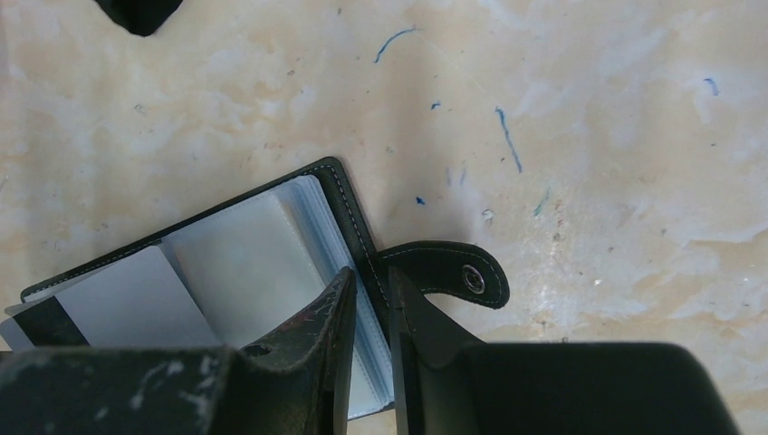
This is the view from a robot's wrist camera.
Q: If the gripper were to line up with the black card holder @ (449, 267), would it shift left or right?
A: right
